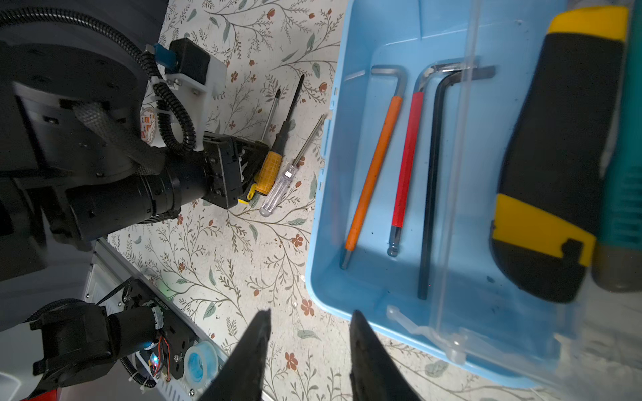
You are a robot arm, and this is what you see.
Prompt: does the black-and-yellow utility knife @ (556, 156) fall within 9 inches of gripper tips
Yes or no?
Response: Yes.

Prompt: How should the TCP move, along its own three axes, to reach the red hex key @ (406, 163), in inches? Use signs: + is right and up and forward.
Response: 3.9, 0.6, 5.9

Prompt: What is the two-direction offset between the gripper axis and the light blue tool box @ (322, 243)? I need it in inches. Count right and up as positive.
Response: 0.5, -1.5

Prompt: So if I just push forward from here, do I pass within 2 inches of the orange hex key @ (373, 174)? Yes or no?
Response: No.

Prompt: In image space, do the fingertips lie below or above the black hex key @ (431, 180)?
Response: Below.

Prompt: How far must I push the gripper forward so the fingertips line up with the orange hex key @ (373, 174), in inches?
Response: 6.2

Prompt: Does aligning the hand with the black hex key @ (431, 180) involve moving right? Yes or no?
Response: Yes.

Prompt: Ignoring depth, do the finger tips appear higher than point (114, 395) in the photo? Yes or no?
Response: Yes.

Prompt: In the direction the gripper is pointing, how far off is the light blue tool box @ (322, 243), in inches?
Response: 4.0

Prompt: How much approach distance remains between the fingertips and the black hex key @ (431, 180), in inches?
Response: 5.2

